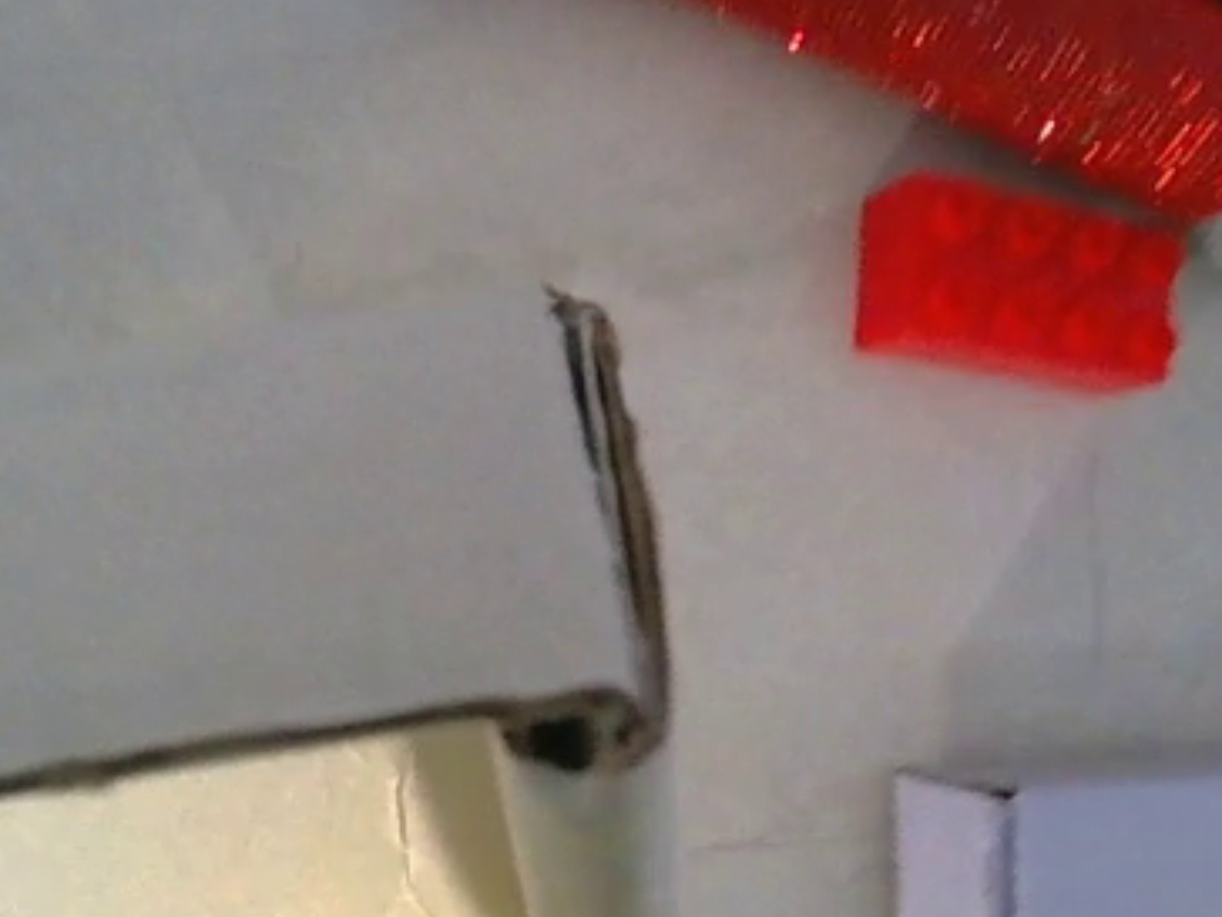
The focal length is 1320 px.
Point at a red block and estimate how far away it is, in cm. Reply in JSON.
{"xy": [1008, 283], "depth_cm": 24.9}
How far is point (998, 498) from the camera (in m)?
0.273
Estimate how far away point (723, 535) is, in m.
0.249
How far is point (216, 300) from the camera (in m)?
0.216
